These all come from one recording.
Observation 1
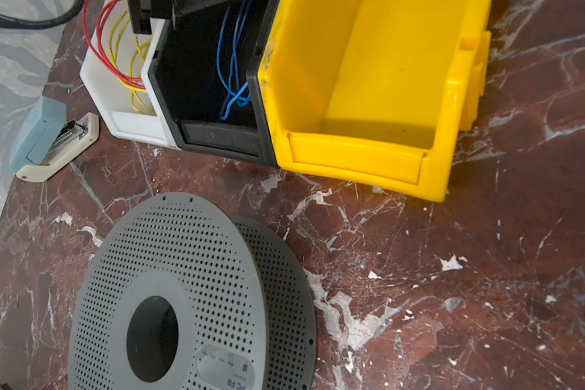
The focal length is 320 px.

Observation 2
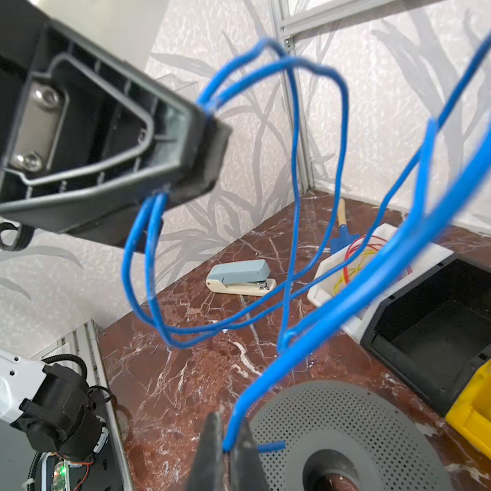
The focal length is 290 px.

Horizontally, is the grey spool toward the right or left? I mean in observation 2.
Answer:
right
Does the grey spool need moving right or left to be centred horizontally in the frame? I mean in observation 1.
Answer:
right
